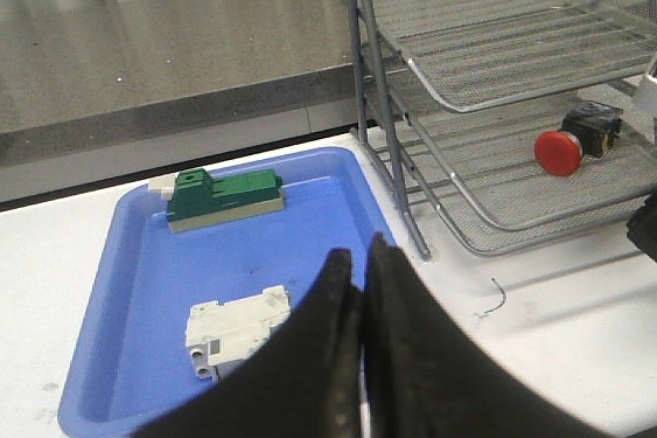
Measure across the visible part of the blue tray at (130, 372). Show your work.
Real size ≈ 31.3 cm
Opposite edges: (74, 351), (358, 164)
Size in the image = √((358 − 74)² + (351 − 164)²) = 340 px
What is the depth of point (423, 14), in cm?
64.5
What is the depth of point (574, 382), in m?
0.391
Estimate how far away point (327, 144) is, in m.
0.733
